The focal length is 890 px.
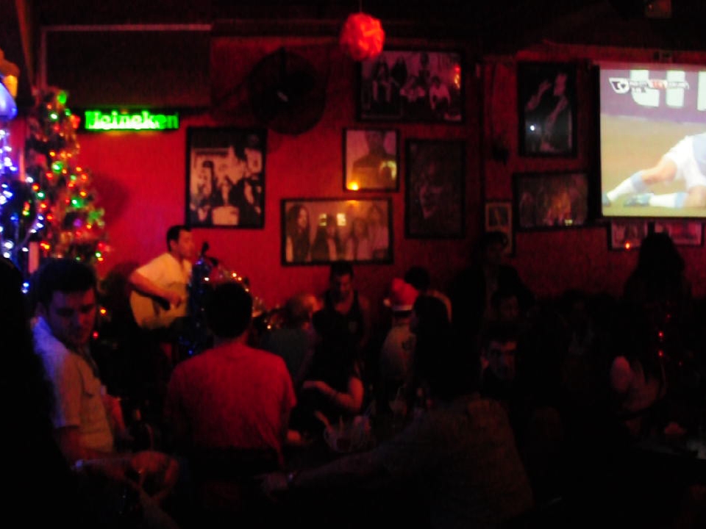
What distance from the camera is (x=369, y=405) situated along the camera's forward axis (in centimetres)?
403

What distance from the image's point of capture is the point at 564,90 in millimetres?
7882

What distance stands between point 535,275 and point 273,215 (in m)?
2.35

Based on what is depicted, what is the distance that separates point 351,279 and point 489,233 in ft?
4.33

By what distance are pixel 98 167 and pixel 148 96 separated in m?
0.77

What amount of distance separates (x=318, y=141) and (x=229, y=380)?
4.74 meters

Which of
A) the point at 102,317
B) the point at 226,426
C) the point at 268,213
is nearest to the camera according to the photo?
the point at 226,426

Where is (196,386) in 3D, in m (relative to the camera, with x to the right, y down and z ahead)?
(-0.52, 0.41, 2.94)

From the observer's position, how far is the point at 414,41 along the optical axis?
757 cm

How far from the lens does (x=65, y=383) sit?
2365 millimetres

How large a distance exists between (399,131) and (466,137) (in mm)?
594

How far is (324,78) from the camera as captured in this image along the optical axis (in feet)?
24.5

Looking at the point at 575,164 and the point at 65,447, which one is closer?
the point at 65,447

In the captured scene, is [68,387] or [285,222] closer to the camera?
[68,387]

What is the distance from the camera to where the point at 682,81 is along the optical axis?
7.93 meters

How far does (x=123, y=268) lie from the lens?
23.6 ft

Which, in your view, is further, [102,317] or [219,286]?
[102,317]

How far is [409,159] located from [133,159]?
2.31m

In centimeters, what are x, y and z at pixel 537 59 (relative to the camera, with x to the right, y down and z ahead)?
(161, -180, 784)

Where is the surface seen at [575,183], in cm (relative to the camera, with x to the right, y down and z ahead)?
(195, -71, 788)

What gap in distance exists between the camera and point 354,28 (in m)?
5.67

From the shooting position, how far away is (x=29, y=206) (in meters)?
5.20

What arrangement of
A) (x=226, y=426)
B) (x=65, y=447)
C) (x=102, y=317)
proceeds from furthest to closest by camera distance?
(x=102, y=317) → (x=226, y=426) → (x=65, y=447)
